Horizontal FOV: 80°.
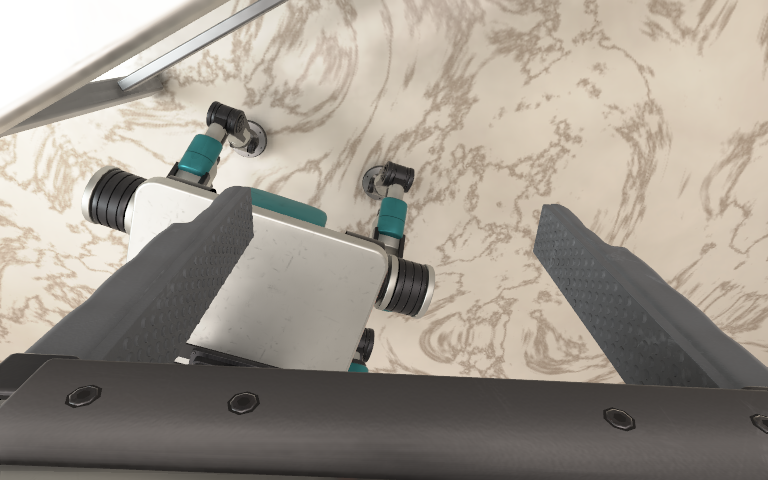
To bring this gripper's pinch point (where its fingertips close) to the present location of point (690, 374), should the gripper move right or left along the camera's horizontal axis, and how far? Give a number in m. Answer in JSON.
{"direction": "right", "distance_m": 0.065}

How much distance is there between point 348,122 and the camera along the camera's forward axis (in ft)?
4.064

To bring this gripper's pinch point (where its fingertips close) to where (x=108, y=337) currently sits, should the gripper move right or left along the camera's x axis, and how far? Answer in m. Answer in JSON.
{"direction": "left", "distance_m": 0.066}

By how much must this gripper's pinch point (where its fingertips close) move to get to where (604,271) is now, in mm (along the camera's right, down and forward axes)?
(65, 19, -60)

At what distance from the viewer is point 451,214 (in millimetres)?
1349

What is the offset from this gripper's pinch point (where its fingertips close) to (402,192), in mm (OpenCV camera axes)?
(36, -98, 829)

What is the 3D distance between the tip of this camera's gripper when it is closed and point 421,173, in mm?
1109

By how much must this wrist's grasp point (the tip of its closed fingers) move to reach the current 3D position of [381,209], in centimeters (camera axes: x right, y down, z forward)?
(-1.1, -5.8, 79.4)

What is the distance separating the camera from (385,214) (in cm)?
98.9

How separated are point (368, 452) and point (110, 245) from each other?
156.1cm

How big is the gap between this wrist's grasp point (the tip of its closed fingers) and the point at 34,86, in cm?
45.5

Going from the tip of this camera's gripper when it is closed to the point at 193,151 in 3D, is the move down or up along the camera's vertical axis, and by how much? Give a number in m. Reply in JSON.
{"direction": "up", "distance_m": 0.170}

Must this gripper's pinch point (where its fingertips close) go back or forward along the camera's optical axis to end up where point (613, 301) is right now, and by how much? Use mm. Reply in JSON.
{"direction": "back", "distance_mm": 66}

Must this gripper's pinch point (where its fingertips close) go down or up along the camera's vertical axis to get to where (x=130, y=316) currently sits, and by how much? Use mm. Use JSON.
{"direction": "down", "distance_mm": 27}

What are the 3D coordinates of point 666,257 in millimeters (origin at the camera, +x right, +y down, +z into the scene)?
(867, 54, 1408)

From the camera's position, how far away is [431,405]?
72 mm

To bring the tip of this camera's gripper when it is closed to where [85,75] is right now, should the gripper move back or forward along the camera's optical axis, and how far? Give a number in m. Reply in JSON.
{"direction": "forward", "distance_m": 0.252}

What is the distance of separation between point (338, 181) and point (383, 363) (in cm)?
66.0

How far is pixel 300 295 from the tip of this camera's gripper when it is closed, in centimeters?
48.8

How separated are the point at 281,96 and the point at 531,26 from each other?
659 mm
